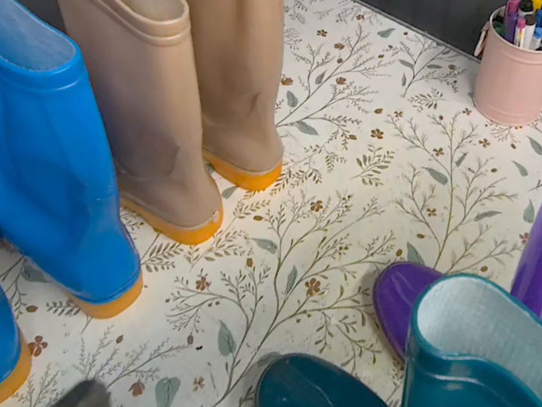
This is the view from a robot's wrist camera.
**What is the distance between the camera and the pink pen cup at (517, 71)?
A) 5.2 in B) 10.8 in C) 22.2 in**
C) 22.2 in

**Compared with the spot at pixel (493, 384), is the spot at pixel (198, 224) farther from the camera?
A) No B) Yes**
B) Yes

**Where along the depth axis is the spot at pixel (230, 257), counting from the camera?
A) 21.7 in B) 10.3 in C) 45.8 in**
A) 21.7 in

**Judging from the image, how far is the spot at pixel (198, 224) from the pink pen cup at (517, 71)?
A) 70.0 in B) 25.7 in C) 42.4 in D) 15.6 in**
D) 15.6 in

